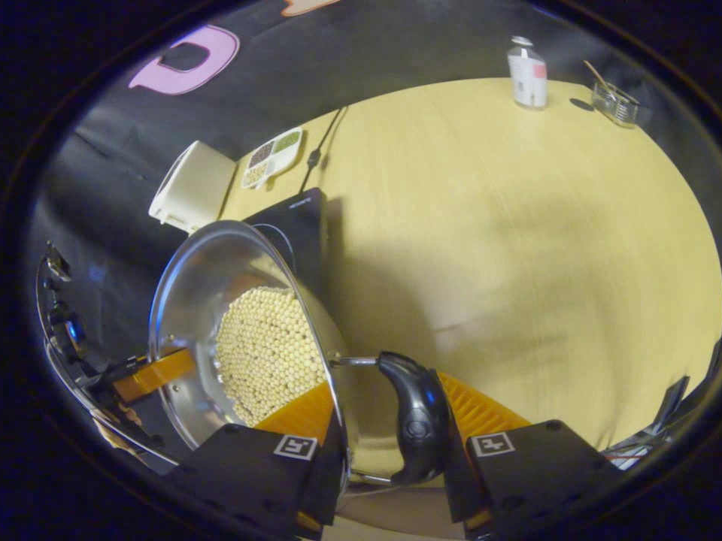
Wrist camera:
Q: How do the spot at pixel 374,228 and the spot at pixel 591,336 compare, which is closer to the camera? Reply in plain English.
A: The spot at pixel 591,336, by the look of it.
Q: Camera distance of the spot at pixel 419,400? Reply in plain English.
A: The depth is 85 mm.
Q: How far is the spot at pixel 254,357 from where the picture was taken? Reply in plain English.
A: It's 225 mm away.
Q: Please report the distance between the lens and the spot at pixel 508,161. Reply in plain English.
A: Depth: 252 mm.
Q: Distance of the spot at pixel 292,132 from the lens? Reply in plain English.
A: It's roughly 458 mm from the lens.
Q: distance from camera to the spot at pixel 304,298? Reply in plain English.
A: It's 120 mm away.
